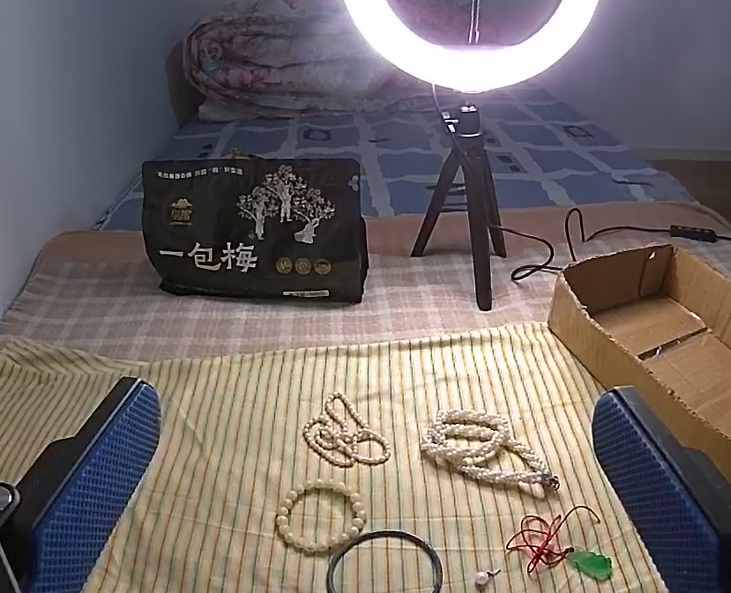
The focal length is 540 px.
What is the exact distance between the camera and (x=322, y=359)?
18.97 inches

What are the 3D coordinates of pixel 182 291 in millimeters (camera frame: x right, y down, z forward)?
(-200, -3, 576)

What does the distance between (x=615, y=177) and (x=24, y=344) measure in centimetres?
91.9

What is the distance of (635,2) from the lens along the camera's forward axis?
4.985ft

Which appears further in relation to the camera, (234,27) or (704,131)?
(704,131)

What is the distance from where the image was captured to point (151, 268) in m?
0.62

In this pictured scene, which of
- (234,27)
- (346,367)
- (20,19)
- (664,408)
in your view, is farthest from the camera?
(234,27)

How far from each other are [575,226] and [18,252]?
0.72 meters

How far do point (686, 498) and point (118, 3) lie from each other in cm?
106.2

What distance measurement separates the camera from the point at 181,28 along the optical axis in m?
1.21

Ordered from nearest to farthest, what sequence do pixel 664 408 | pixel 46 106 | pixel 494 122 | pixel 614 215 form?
pixel 664 408
pixel 46 106
pixel 614 215
pixel 494 122

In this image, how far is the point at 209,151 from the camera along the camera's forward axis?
3.432 ft

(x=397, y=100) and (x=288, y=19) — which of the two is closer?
(x=288, y=19)

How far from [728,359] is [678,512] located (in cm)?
46.9

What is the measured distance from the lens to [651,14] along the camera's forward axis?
60.72 inches

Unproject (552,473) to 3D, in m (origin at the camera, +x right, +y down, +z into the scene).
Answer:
(0.134, 0.131, 0.364)

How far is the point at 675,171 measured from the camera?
1.75 m

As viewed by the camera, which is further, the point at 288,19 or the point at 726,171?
the point at 726,171

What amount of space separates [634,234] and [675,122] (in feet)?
4.95

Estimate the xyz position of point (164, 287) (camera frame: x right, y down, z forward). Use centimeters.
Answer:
(-22.4, -0.7, 58.0)

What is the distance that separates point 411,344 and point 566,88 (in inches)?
62.51

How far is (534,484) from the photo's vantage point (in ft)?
1.18

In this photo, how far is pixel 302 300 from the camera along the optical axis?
0.56m
